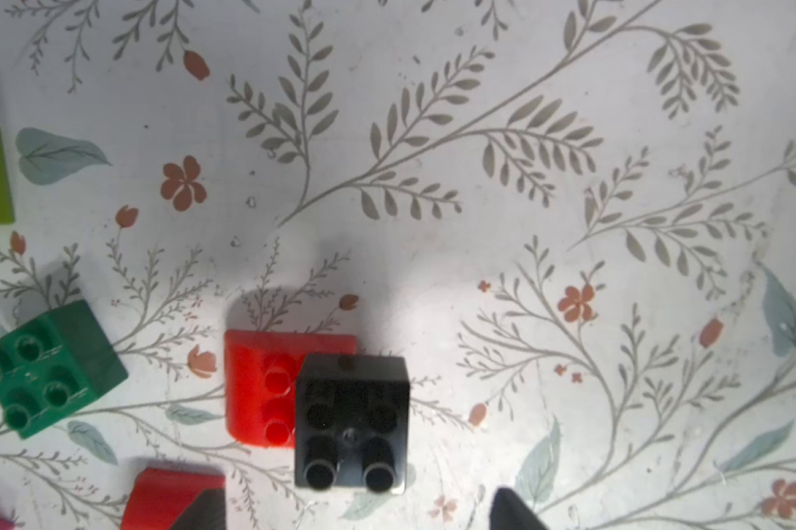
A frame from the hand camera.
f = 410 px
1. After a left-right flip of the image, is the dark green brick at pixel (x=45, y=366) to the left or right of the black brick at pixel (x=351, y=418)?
right
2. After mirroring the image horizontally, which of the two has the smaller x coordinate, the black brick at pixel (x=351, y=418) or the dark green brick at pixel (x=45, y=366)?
the black brick
